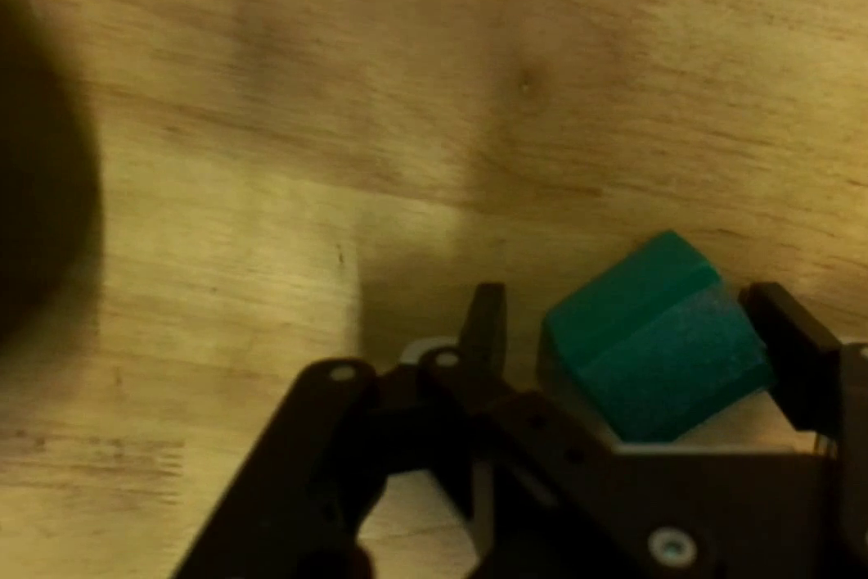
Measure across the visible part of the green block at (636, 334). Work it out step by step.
Actual size ≈ 4.4 cm
Edge pixels: (597, 277), (698, 424)
Size in pixels = √((698 - 597)² + (424 - 277)²) = 178 px
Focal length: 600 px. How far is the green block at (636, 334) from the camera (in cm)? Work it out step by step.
Depth = focal length · actual size / size in pixels = 600 · 4.4 / 178 = 14.8 cm
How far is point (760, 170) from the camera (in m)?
0.159
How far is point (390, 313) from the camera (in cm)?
16.4
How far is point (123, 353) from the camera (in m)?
0.162
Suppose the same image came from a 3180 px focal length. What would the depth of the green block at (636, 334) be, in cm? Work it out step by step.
Depth = focal length · actual size / size in pixels = 3180 · 4.4 / 178 = 78.6 cm
